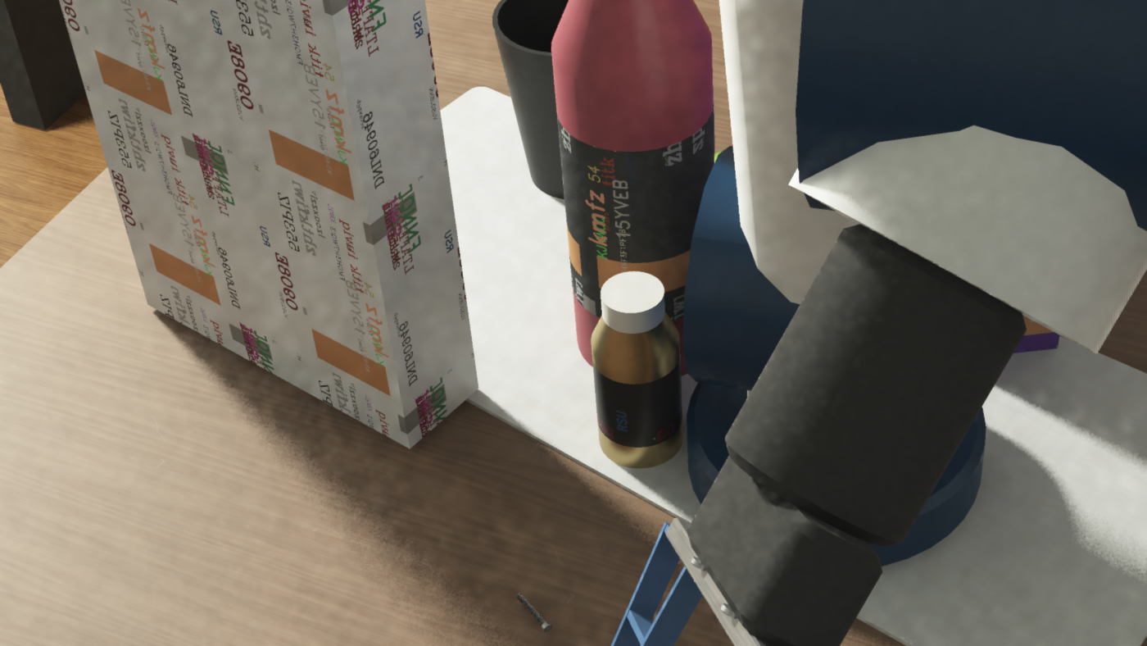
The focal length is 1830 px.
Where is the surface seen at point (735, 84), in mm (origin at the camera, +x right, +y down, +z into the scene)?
(62, -92, 704)

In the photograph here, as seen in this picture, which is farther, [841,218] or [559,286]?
[559,286]

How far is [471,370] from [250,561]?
15.2 cm

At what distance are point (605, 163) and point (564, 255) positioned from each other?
0.180 metres

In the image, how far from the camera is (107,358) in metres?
1.008

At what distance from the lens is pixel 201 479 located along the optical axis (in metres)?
0.933

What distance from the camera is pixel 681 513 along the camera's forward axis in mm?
891

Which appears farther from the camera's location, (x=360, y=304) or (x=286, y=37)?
(x=360, y=304)

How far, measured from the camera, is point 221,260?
3.114 ft

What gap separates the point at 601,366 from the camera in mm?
880

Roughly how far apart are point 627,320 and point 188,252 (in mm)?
256

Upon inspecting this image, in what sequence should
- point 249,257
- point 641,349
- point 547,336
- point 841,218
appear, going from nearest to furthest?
point 841,218 < point 641,349 < point 249,257 < point 547,336

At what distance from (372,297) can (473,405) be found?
4.40 inches

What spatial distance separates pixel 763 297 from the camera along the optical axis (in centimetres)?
78.6

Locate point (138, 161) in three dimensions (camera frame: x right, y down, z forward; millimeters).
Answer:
(-224, -83, 945)

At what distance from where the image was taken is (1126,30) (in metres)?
0.385

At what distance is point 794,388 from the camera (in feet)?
1.424
